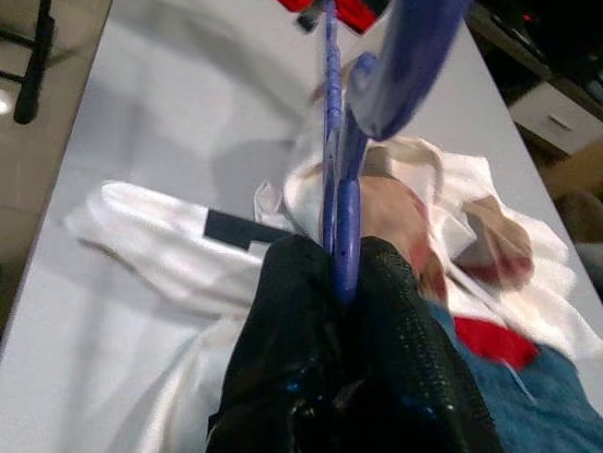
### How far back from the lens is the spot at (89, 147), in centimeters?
That's 28.3 cm.

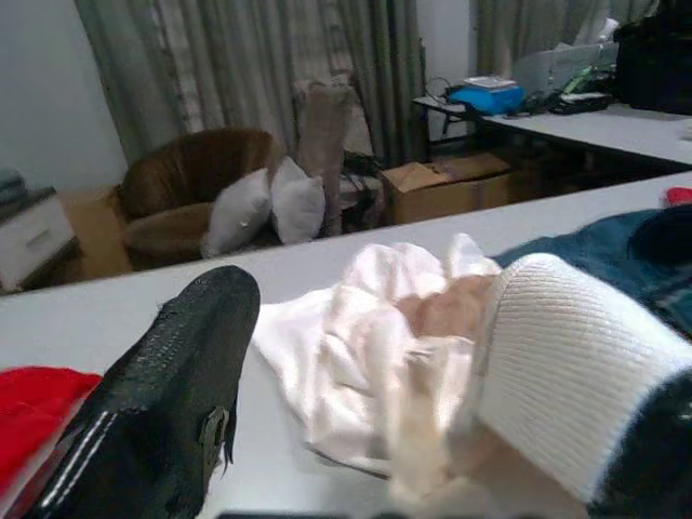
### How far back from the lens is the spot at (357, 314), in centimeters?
That's 42.4 cm.

